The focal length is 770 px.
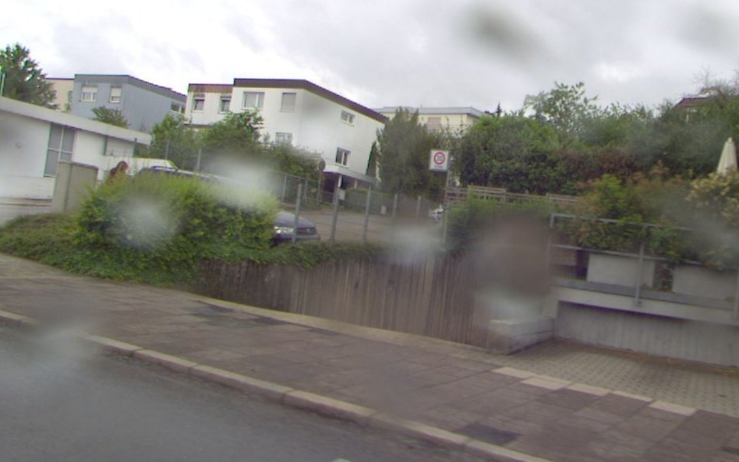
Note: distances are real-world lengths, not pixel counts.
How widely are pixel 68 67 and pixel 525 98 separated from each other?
197 ft

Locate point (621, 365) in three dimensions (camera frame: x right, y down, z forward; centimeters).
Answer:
(321, 165, 950)

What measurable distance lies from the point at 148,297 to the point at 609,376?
19.9ft

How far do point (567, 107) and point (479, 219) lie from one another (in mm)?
47732

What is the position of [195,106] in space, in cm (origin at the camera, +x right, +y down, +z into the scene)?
(-1320, -925, 6074)

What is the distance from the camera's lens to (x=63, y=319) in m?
8.17

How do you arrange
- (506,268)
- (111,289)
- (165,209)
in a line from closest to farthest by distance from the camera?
(111,289), (165,209), (506,268)

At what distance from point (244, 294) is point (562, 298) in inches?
216

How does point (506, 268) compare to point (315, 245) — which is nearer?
point (315, 245)

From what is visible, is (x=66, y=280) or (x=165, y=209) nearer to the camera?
(x=66, y=280)

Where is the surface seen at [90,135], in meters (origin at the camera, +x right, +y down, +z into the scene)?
(-12.69, -4.26, 36.81)

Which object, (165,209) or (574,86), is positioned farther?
(574,86)

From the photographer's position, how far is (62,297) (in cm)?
976

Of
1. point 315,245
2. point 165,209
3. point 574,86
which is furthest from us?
point 574,86

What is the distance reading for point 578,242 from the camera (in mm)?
11620

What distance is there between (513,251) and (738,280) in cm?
1168

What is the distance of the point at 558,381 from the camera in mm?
7772

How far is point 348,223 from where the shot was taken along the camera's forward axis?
1594 centimetres

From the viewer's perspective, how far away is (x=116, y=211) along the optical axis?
12540 mm

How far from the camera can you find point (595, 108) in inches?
2631

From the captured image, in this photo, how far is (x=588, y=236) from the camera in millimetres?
11202

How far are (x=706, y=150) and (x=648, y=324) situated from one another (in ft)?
65.1

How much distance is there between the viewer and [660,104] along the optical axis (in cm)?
3059
